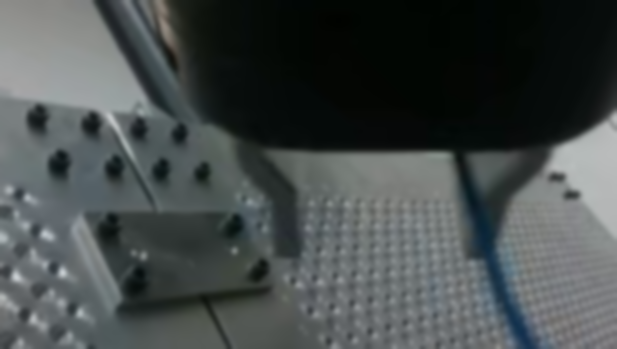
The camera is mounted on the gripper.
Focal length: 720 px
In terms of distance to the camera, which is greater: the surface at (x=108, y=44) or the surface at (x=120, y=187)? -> the surface at (x=108, y=44)
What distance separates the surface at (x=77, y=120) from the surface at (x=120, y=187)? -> 45 mm
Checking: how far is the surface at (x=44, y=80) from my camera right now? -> 436 mm
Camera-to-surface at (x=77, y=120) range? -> 380 mm
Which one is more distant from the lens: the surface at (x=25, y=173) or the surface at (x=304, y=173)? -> the surface at (x=304, y=173)
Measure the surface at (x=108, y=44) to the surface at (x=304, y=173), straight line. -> 176 mm
